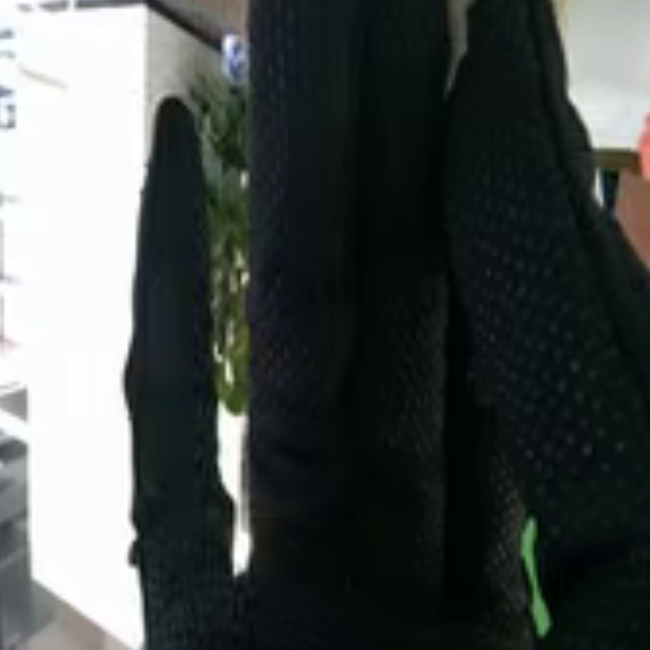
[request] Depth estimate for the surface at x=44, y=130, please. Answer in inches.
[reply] 106.5 in.
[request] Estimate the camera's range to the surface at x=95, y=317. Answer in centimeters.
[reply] 265.5 cm.
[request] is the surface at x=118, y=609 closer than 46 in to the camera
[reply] Nope.
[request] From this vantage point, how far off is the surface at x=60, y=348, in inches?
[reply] 109.0 in.
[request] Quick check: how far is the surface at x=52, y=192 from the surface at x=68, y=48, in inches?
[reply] 19.6 in.
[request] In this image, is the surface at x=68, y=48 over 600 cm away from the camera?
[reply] Nope.
